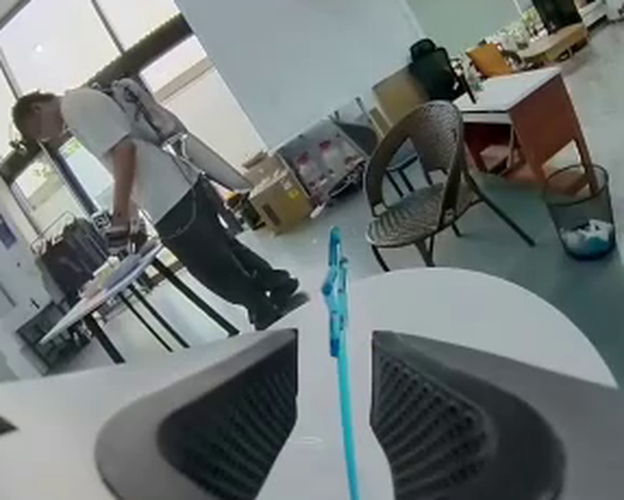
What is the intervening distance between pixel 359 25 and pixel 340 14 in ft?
0.900

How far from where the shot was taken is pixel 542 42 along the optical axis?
299.2cm

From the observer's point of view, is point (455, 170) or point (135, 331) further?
point (135, 331)

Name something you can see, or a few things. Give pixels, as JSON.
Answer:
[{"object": "stick", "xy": [342, 388]}]

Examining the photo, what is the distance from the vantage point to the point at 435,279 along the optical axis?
1.367 ft

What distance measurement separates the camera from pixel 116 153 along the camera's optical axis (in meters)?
1.314

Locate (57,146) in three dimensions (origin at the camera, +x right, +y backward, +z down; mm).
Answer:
(-3501, -3759, -1216)

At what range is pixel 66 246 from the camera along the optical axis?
3.797 metres

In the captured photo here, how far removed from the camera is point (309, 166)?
341.4 cm

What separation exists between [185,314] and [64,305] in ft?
7.519

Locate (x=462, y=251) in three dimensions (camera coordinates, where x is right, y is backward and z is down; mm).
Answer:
(709, -1483, 25)

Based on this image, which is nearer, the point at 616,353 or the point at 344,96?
the point at 616,353

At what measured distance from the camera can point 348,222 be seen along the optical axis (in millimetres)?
2756

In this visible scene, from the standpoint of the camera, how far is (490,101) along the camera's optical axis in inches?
53.42

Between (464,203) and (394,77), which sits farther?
(394,77)

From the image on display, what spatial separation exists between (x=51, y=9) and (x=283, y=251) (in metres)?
4.438

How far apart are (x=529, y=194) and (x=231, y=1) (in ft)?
12.088

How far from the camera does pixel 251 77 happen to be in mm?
3430
